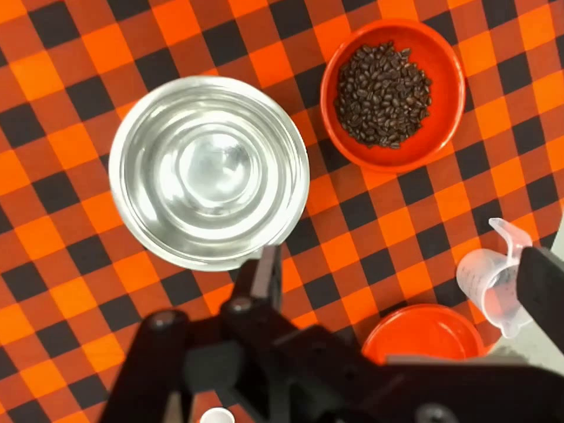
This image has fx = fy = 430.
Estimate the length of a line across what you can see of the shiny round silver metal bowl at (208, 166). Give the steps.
True size ≈ 19.5 cm
Edges: (120, 212), (297, 131)
Apparent size = √((297 - 120)² + (212 - 131)²) = 195 px
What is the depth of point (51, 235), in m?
0.499
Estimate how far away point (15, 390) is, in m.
0.535
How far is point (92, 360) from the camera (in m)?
0.539
